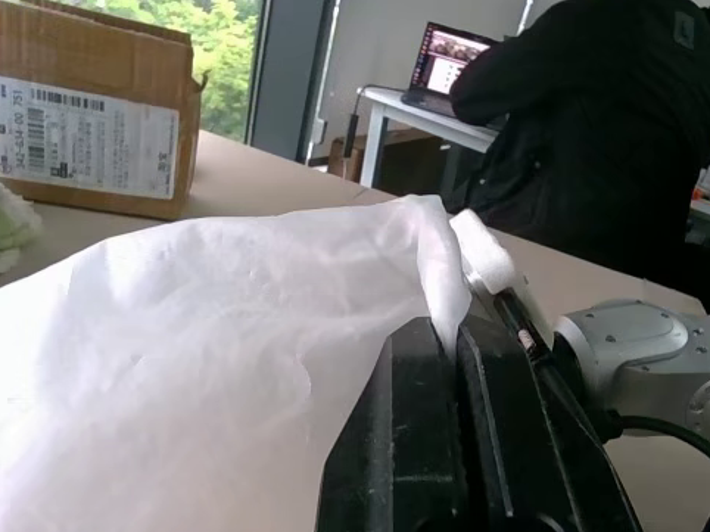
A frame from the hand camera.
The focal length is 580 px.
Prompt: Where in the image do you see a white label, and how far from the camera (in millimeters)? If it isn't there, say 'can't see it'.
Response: 83,134, 416 mm

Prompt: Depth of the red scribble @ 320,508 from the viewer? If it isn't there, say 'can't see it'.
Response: can't see it

